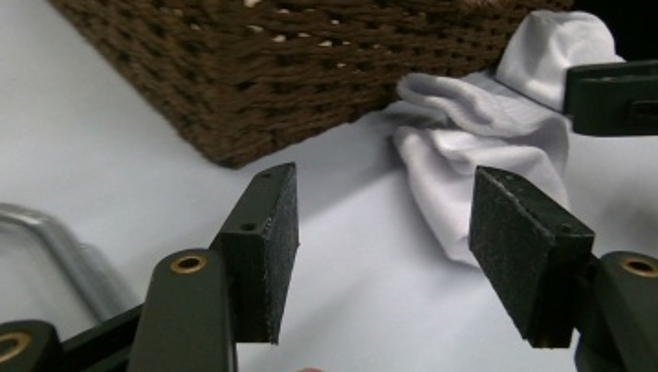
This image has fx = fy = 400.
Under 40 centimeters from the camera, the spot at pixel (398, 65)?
yes

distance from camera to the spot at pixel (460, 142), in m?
0.176 meters

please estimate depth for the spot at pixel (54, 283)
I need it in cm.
12.6 centimeters

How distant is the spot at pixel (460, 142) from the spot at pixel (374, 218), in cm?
5.2 centimeters

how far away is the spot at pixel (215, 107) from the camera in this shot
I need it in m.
0.156 meters

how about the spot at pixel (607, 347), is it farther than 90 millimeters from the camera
no

